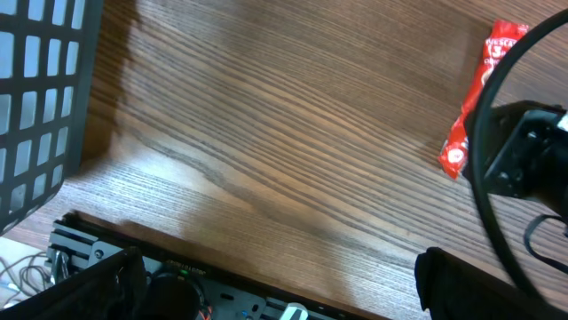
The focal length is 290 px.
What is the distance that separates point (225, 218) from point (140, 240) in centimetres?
10.6

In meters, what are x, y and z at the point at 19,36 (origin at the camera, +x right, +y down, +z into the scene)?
(-0.161, -0.075, 0.173)

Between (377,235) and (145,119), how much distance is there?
0.287 m

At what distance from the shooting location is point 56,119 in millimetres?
233

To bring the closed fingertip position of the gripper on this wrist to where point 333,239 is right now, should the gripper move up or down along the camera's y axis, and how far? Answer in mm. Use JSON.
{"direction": "down", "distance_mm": 59}

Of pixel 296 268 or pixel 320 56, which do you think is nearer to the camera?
pixel 320 56

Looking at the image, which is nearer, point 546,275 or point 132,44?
point 132,44

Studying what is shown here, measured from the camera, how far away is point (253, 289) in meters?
0.330

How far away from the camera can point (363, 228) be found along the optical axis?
0.332 metres

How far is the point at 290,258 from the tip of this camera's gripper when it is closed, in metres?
0.262

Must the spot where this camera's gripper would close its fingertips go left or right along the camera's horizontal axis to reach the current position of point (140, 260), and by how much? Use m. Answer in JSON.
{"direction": "left", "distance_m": 0.047}

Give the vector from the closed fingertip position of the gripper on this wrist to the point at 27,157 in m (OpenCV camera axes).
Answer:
(-0.189, -0.035, 0.115)

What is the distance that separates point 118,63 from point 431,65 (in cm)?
31.1

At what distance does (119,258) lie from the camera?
8.2 centimetres

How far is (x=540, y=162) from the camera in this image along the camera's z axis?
194 millimetres

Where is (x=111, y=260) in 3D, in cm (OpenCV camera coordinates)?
(-4.9, 2.8, 8.0)

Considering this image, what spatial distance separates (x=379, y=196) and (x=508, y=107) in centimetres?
14.5

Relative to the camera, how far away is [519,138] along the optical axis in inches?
7.59

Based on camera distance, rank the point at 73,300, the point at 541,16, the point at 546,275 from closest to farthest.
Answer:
the point at 73,300 → the point at 541,16 → the point at 546,275

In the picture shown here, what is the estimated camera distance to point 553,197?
0.184m

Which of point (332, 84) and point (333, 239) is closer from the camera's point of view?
point (332, 84)

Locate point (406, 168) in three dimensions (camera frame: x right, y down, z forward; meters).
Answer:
(0.132, 0.009, 0.313)

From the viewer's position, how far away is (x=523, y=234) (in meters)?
0.334

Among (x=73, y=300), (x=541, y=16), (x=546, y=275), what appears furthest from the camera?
(x=546, y=275)

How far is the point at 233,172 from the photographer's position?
315 mm

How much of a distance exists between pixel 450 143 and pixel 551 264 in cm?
21.3

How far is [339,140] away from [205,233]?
0.186m
